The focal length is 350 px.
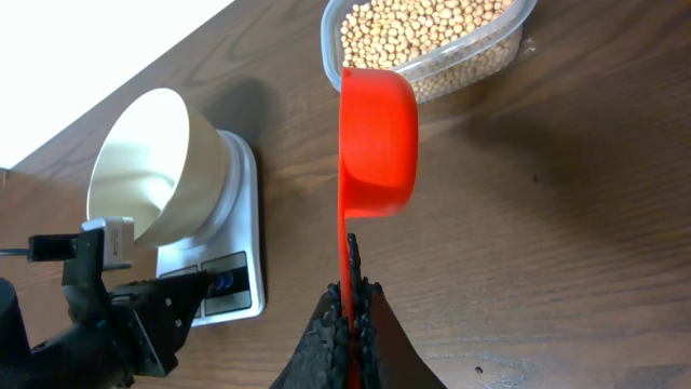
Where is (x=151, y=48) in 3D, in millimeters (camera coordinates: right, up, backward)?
(-326, 247, -595)

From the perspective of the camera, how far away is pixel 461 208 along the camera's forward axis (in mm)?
270

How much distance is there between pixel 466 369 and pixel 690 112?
21.4cm

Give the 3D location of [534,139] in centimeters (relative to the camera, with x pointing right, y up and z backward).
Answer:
(14.1, 3.9, -25.6)

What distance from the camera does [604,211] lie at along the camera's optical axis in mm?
222

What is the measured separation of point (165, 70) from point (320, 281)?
0.479 metres

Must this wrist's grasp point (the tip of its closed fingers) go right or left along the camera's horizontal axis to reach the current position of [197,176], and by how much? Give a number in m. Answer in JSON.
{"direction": "left", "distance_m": 0.130}

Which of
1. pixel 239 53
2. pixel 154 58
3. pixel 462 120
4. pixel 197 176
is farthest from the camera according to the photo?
pixel 154 58

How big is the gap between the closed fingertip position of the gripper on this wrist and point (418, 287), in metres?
0.189

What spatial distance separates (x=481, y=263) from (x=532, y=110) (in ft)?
0.397

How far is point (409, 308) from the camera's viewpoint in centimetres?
26.9

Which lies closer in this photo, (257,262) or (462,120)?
(462,120)

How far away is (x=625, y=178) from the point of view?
8.69 inches

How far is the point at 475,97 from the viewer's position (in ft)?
0.947

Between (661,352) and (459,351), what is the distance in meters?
0.109

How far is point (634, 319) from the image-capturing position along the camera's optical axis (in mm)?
200

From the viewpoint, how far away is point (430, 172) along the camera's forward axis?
0.291m

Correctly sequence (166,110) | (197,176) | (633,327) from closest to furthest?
(633,327) < (197,176) < (166,110)

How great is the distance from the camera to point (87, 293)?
0.863ft

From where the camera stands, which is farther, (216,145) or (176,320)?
(216,145)

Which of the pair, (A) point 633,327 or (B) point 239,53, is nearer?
(A) point 633,327

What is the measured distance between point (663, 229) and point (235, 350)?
13.91 inches

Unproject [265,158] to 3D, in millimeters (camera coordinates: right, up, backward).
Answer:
(-88, 39, -399)

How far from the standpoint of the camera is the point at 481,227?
10.18 inches

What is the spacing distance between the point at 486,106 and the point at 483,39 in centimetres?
7.0

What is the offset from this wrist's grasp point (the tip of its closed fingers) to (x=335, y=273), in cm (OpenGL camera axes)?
(-0.6, -3.7, -21.6)

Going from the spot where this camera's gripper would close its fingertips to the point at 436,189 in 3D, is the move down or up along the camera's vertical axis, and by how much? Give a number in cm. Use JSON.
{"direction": "up", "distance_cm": 3.7}
